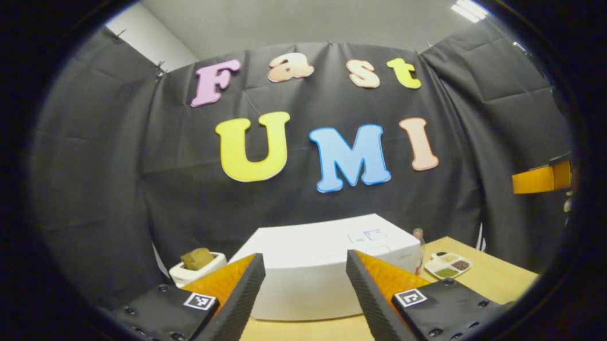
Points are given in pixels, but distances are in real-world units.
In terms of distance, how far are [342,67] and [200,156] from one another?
96.2 centimetres

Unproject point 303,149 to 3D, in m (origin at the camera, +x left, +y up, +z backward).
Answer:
(-0.001, 0.106, -0.788)

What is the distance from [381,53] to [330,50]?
1.269 feet

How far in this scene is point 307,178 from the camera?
0.769 meters

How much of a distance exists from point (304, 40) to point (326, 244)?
2.725 meters

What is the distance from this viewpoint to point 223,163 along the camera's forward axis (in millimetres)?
752

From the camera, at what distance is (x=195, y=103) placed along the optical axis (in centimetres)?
82.8

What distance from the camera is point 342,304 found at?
0.317m

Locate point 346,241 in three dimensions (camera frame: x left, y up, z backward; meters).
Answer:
(-0.108, -0.204, -0.421)

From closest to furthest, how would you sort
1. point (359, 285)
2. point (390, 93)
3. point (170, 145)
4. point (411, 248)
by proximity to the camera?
point (359, 285) < point (411, 248) < point (170, 145) < point (390, 93)

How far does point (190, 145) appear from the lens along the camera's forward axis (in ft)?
2.492

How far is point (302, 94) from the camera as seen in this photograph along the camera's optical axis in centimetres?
85.8

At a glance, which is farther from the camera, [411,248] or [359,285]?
[411,248]

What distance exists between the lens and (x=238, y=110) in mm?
821

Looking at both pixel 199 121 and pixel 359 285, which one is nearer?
pixel 359 285

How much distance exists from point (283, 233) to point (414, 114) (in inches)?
37.60

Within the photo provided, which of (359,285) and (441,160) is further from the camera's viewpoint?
(441,160)

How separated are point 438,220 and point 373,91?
87.2 centimetres

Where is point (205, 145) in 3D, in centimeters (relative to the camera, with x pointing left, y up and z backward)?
(45.7, 13.7, -76.4)

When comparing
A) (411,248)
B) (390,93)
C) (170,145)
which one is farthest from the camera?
(390,93)

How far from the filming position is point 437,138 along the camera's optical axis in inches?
32.38

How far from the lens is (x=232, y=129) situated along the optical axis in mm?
790

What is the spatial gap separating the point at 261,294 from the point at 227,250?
0.496 m
